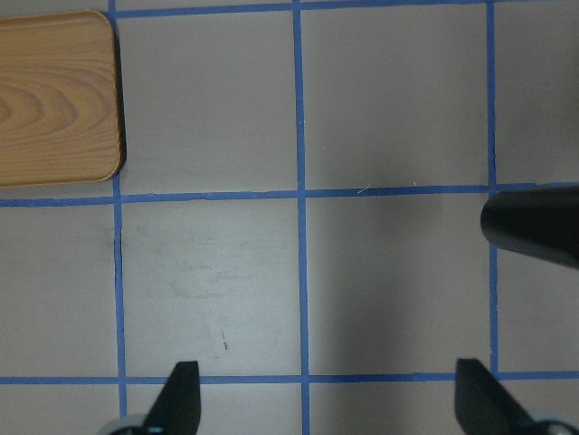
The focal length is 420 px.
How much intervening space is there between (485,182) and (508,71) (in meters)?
0.142

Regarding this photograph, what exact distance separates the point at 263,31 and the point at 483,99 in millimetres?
291

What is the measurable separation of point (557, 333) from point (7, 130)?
75.5cm

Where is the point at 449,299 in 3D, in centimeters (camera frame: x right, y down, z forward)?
(19.8, 10.5, 53.2)

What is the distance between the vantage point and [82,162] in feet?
1.779

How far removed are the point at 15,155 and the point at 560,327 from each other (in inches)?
28.94

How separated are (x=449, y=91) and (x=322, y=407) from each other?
1.421 feet

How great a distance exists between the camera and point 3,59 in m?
0.545

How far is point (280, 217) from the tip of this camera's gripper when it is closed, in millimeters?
383

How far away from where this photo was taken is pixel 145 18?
0.540 m

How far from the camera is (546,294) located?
0.527 metres

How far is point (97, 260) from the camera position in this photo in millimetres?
548

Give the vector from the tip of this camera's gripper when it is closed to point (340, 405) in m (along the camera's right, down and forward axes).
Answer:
(0.049, 0.185, 0.379)

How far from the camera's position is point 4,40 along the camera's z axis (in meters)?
0.545

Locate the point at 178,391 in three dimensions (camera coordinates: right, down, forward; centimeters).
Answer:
(-3.4, 5.2, 12.4)

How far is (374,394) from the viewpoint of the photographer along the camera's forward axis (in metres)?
0.537

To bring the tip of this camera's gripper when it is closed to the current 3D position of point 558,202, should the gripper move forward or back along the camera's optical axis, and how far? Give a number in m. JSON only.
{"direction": "forward", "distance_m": 0.169}

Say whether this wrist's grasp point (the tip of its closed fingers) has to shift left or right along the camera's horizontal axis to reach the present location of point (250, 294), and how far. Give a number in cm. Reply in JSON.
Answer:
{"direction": "left", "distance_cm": 6.8}

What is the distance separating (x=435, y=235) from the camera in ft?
1.741

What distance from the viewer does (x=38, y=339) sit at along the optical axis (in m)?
0.553

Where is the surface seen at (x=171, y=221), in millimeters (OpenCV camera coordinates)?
(-158, 6, 544)

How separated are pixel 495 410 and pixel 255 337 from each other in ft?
1.477
